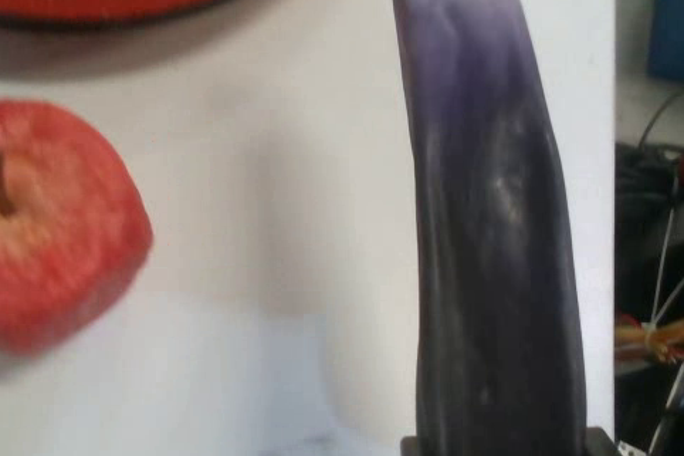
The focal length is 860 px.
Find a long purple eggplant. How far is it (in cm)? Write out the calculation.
Pixel: (501, 382)
Edge pixels: (420, 292), (573, 284)
Apparent size = √((573 − 420)² + (292 − 284)²) = 153 px
Physical size ≈ 3.0 cm
Distance = focal length × physical size / apparent size = 860 × 3.0 / 153 = 16.9 cm
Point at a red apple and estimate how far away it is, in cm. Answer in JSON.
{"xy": [23, 226], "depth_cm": 23.6}
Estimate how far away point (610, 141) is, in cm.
34.0
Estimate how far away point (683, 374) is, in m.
0.632
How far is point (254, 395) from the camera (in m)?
0.299
